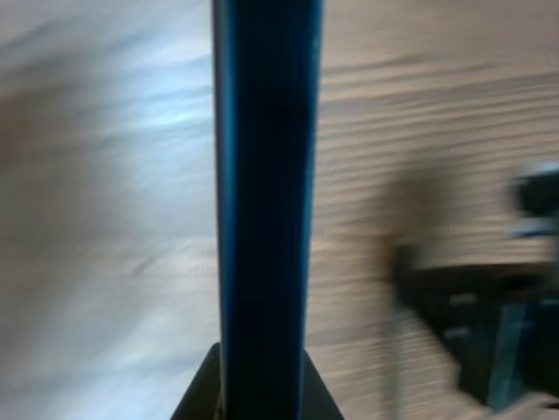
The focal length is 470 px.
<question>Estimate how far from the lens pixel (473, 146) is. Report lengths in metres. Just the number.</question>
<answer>0.366</answer>
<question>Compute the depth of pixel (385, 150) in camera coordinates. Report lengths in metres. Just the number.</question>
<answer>0.333</answer>
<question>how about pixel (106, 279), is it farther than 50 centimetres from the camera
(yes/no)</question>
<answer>no</answer>
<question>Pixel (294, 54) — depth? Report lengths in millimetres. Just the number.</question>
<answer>44</answer>
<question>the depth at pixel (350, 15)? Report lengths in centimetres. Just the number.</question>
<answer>30.7</answer>
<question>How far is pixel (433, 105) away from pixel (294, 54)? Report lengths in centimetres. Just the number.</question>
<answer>32.5</answer>
